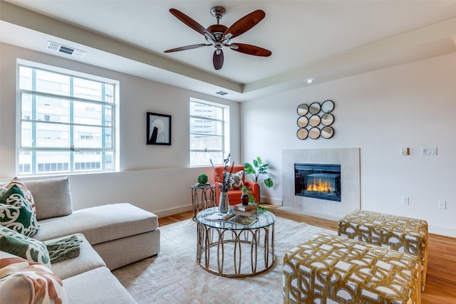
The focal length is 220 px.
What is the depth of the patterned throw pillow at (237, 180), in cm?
421.9
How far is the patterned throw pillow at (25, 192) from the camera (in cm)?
196.0
